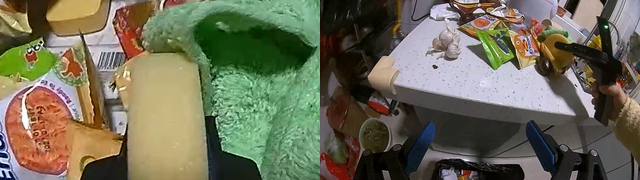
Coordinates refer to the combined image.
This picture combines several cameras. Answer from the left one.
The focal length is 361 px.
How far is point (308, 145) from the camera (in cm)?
8.5
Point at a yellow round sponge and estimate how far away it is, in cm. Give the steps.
Location: (169, 165)
Endpoints: (127, 175), (208, 171)
Apparent size = sqrt((208 - 127)^2 + (175 - 171)^2) = 81 px
Real size ≈ 2.0 cm
Distance from the camera = focal length * real size / apparent size = 361 * 2.0 / 81 = 8.9 cm
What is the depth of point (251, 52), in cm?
10.6
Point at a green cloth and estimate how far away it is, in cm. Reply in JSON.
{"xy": [315, 60], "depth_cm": 9.8}
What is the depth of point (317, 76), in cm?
9.5
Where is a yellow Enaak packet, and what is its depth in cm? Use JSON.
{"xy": [23, 136], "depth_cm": 15.6}
